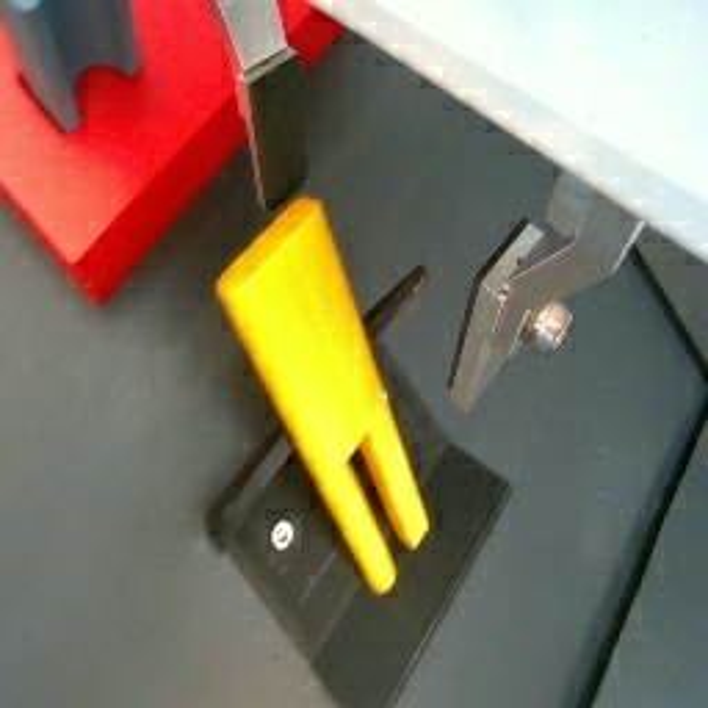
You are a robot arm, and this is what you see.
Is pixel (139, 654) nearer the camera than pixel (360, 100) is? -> Yes.
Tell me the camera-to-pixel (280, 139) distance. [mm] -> About 151 mm.
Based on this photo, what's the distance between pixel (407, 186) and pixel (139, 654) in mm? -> About 247 mm.
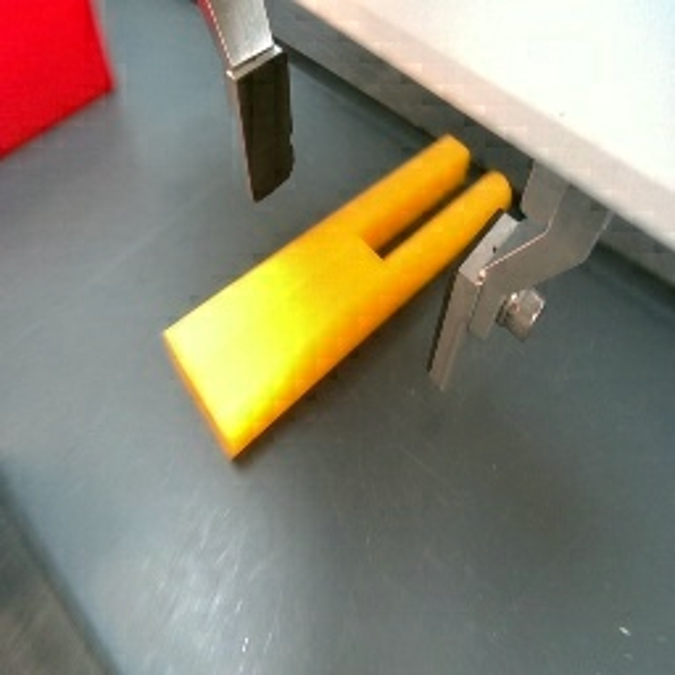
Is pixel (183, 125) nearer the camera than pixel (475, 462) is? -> No.
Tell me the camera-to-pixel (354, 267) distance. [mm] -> About 153 mm.
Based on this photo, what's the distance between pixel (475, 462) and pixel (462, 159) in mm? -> About 112 mm.
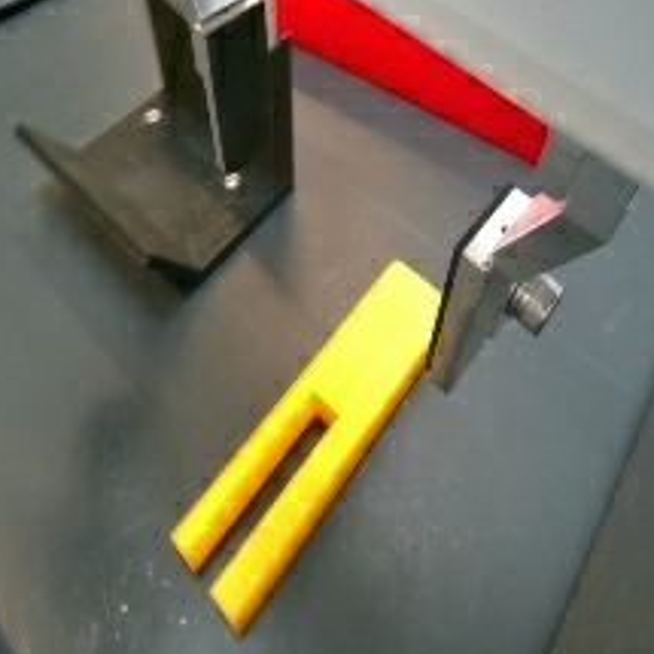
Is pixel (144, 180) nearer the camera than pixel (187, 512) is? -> No.
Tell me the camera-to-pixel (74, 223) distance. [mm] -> About 281 mm.
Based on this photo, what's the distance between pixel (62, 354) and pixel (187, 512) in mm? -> About 97 mm.
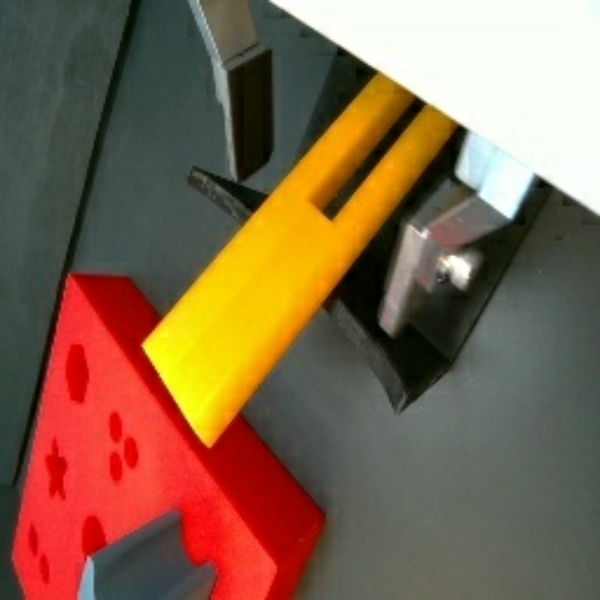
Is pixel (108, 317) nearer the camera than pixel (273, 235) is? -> No.
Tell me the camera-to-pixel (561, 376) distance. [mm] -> About 153 mm.
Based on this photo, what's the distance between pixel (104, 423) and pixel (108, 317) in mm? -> About 56 mm.
